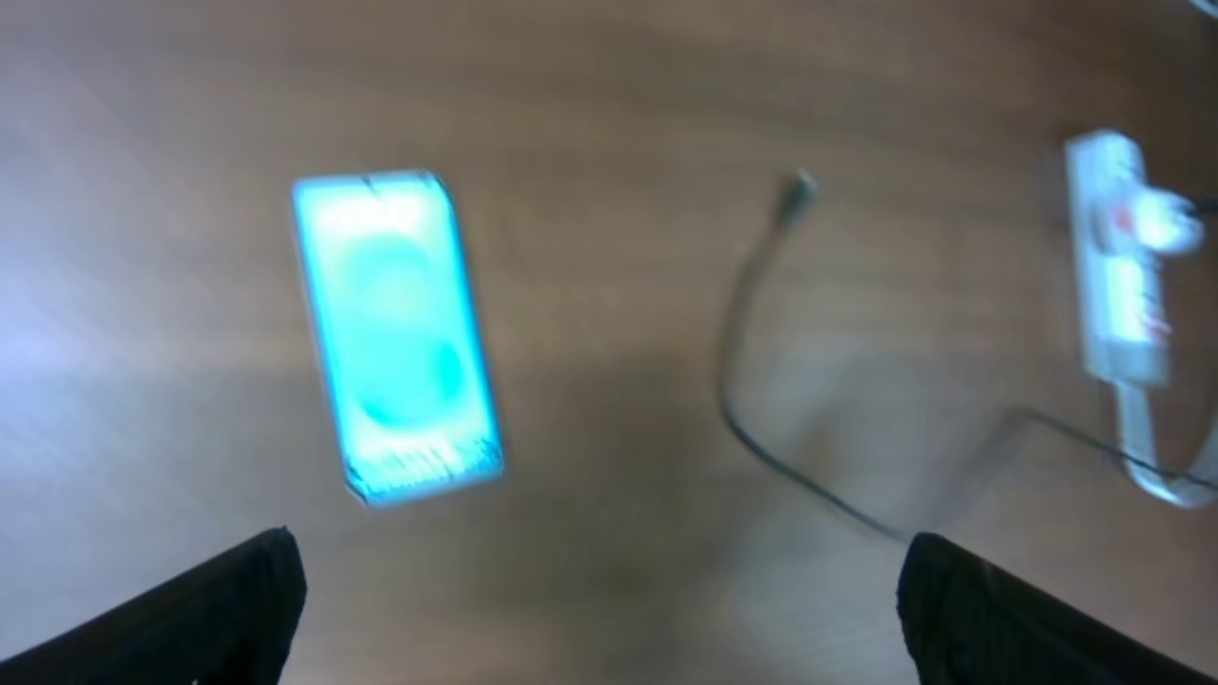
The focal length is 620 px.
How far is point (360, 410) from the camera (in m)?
0.28
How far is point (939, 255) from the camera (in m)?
0.45
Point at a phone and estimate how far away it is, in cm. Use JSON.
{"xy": [377, 231], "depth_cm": 29.3}
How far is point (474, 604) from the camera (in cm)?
30.0
